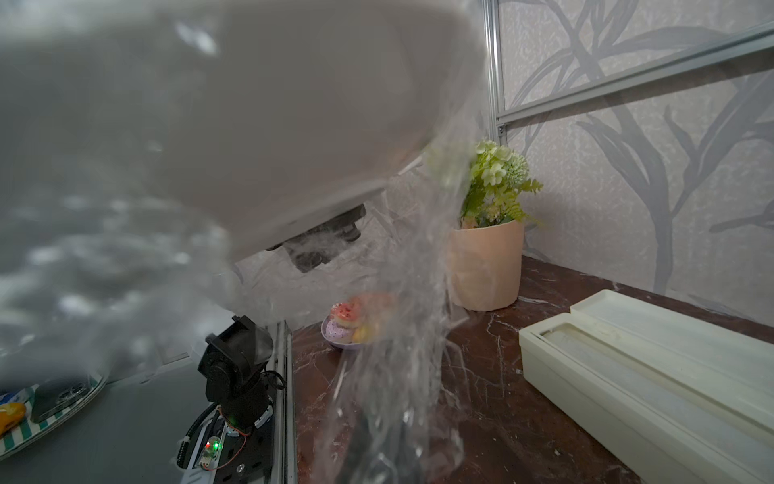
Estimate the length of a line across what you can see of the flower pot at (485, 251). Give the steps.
Actual span ~ 17.7 cm
Edge pixels: (483, 310), (486, 227)
Span in pixels = sqrt((486 - 483)**2 + (310 - 227)**2) = 83 px
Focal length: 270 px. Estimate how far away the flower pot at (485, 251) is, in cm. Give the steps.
Depth = focal length * actual span / span in pixels = 270 * 17.7 / 83 = 57.6 cm
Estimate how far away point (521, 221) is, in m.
0.530
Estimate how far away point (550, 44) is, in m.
0.634
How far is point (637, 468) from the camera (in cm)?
26.7
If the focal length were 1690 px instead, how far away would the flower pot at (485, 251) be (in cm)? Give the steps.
Depth = focal length * actual span / span in pixels = 1690 * 17.7 / 83 = 360.4 cm
